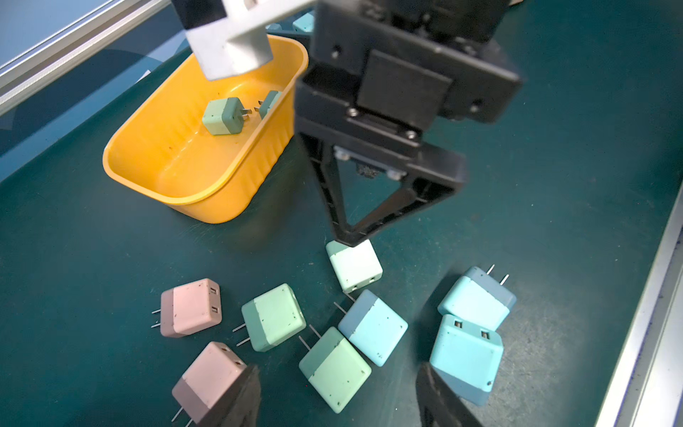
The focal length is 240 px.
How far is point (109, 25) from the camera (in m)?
0.342
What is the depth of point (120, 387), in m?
0.215
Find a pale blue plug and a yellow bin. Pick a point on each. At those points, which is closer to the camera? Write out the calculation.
Pale blue plug: at (466, 358), depth ≈ 16.5 cm
Yellow bin: at (202, 172), depth ≈ 29.8 cm
Depths: 16.5 < 29.8
Closer: pale blue plug
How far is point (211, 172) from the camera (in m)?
0.297
